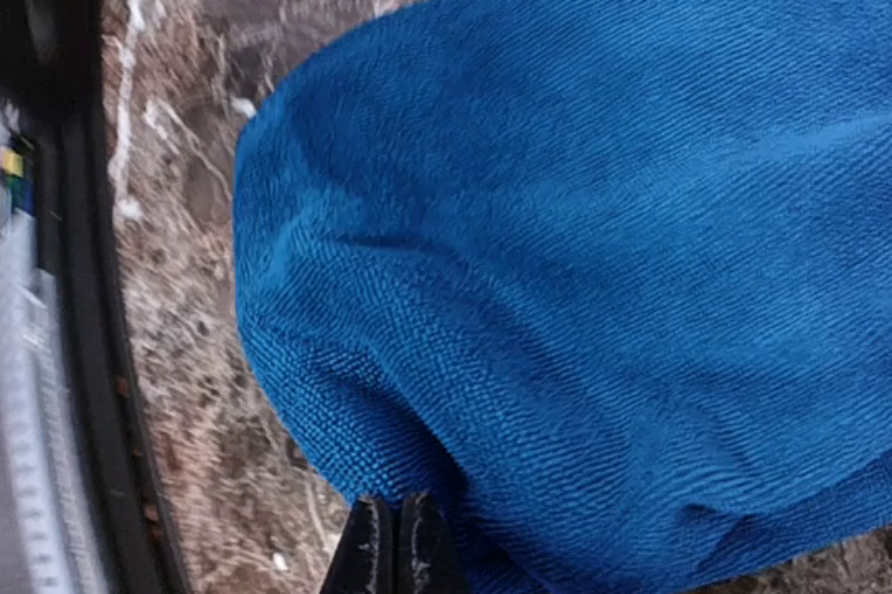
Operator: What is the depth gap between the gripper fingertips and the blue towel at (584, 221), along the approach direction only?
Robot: 3.1 centimeters
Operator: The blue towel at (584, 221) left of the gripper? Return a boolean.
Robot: False
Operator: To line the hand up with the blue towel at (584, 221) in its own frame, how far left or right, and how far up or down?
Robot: Right by 3.6 centimeters, up by 4.5 centimeters
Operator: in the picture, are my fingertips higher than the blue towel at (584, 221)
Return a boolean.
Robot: False
